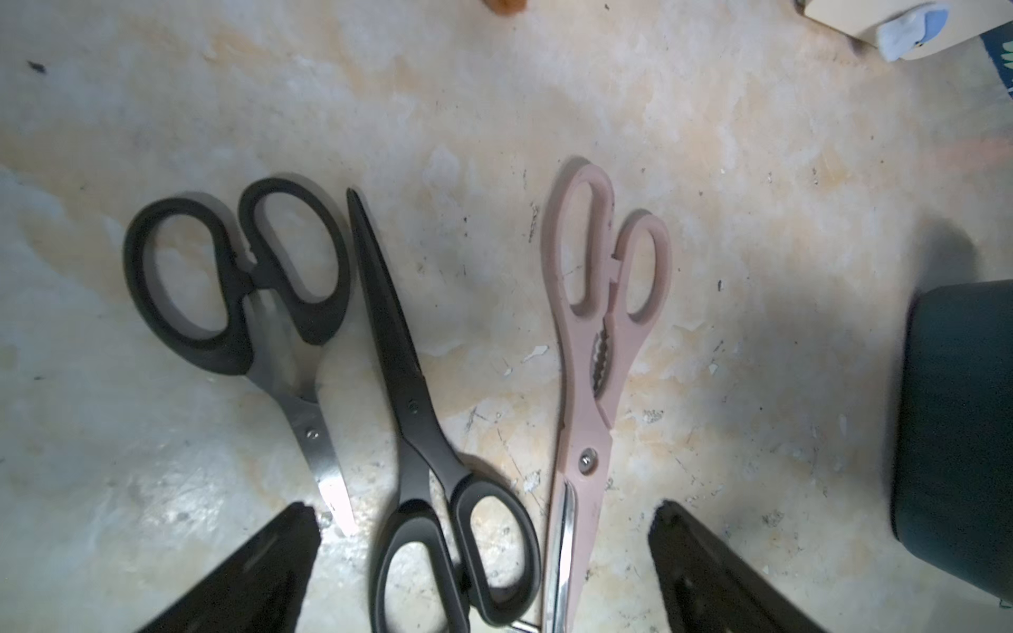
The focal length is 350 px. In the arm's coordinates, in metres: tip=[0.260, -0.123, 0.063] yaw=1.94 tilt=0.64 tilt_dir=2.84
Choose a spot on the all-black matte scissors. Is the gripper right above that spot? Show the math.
All-black matte scissors: pixel (410, 405)
Spot straight below the gripper: (444, 460)
Gap right in the image ≈ -0.012 m
Gap up in the image ≈ 0.021 m
Image right, in the arm's axes = (cos(yaw), sin(yaw)) = (cos(1.94), sin(1.94)) = (-0.361, 0.933)
Image up, in the arm's axes = (-sin(yaw), cos(yaw)) = (-0.933, -0.361)
Move = gap right · image right + gap up · image up = -0.012 · (-0.361, 0.933) + 0.021 · (-0.933, -0.361) = (-0.015, -0.019) m
Goal = tip + move = (0.260, -0.123) + (-0.015, -0.019) = (0.245, -0.142) m
Distance to move = √((-0.015)² + (-0.019)²) = 0.024 m
Lined up (within 0.02 m)? 0.024 ≥ 0.02, so no
